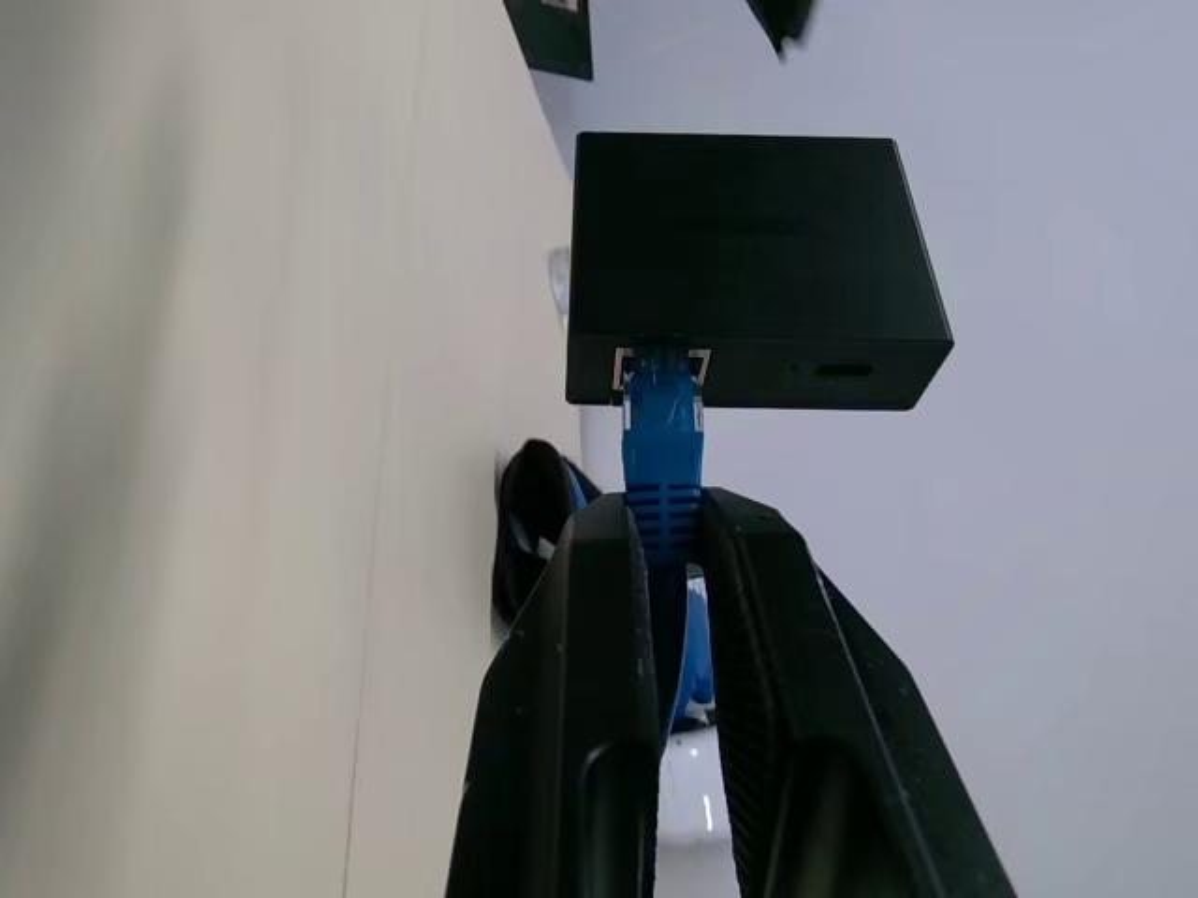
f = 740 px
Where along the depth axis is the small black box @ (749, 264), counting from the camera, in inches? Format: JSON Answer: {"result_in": 4.3}
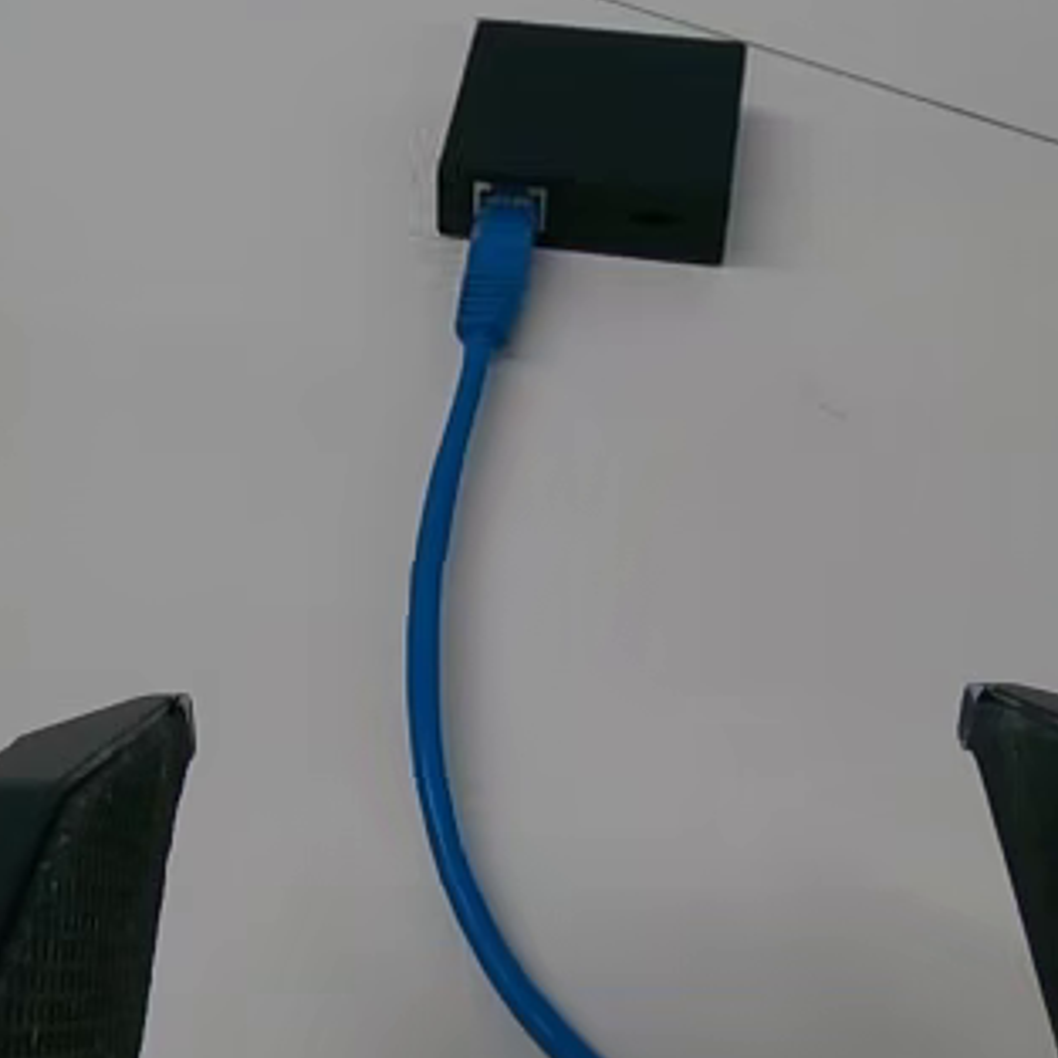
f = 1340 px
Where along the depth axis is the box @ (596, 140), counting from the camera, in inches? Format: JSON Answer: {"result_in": 10.5}
